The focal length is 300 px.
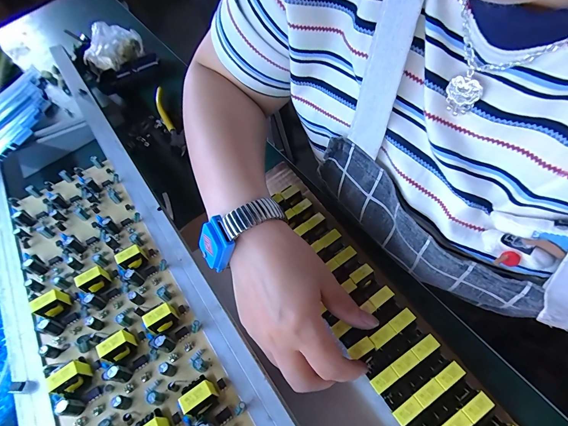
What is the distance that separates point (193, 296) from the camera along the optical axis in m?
0.250

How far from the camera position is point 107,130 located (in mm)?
404

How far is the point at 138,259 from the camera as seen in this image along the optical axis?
0.870ft

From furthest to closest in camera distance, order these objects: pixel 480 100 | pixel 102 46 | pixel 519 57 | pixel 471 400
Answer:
pixel 102 46, pixel 471 400, pixel 480 100, pixel 519 57

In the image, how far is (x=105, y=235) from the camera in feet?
0.972

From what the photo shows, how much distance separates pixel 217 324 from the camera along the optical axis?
0.233 meters

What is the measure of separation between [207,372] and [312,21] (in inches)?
10.20

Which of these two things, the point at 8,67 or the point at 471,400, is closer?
the point at 471,400

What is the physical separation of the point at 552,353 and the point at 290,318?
1.096 ft

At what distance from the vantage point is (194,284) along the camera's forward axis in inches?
10.07

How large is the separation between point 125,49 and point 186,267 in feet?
1.639

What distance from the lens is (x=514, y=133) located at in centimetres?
16.0

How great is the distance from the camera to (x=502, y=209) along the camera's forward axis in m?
0.175

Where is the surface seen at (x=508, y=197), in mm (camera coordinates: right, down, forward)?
(134, -9, 173)

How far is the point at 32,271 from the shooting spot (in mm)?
279

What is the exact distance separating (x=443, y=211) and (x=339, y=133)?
0.103 m

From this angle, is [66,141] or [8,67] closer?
[66,141]

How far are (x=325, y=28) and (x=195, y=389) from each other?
262mm

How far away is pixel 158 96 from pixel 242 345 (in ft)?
1.407

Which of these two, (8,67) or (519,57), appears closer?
(519,57)

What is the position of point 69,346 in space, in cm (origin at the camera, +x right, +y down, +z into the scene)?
(-16.9, 10.6, 23.9)

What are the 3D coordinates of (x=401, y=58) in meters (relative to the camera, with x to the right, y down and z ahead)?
(0.070, -0.090, 0.180)

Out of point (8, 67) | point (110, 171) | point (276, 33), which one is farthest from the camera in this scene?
point (8, 67)
